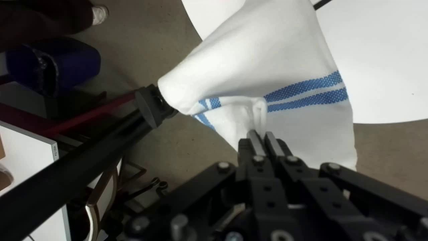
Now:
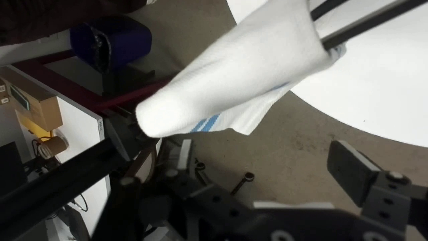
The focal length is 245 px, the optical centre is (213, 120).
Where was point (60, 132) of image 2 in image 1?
[1, 165]
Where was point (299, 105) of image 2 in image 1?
hidden
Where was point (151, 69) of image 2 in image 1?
[102, 91]
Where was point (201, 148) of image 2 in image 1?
[162, 166]
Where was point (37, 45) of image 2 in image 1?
out of view
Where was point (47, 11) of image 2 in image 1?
out of view
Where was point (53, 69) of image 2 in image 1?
out of view
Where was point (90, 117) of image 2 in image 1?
[42, 143]
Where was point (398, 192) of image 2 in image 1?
on the gripper
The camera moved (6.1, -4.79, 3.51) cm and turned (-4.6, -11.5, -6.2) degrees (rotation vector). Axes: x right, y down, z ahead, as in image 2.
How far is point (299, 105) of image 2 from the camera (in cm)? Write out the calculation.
Same point in image 1: hidden, so can't triangulate
Estimated depth ≈ 136.2 cm
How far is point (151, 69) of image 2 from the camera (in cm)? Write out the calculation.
Same point in image 1: (102, 91)
Lens distortion: small
Without the rotation = (102, 91) rotated by (4.6, 11.5, 6.2) degrees = (160, 65)
Shift in x = 160 - 151 = 9 px, too small to triangulate
Estimated depth ≈ 183.4 cm
